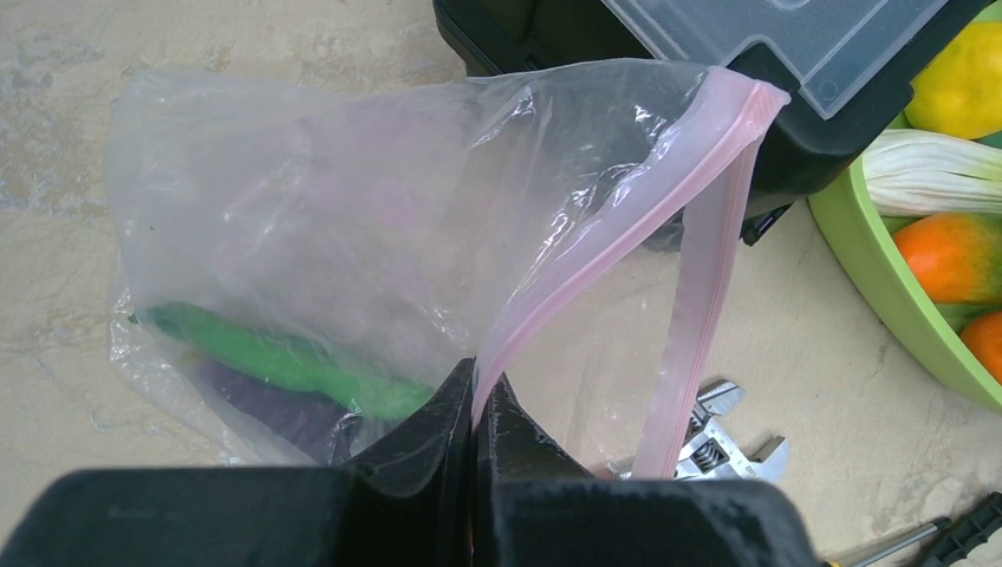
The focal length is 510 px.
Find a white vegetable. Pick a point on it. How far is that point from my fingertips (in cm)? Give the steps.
Where the fingertips would meet: at (482, 370), depth ≈ 14.8 cm
White vegetable: at (930, 171), depth ≈ 34.3 cm
Forward = object depth - fingertip depth = 34.3 - 14.8 = 19.5 cm
Right of the fingertips ≈ 29.5 cm
Down from the fingertips ≈ -10.2 cm
Total distance = sqrt(forward^2 + right^2 + down^2) = sqrt(19.5^2 + 29.5^2 + (-10.2)^2) = 36.8 cm
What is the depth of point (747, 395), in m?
0.372
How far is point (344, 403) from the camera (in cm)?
32.6
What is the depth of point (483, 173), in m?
0.305
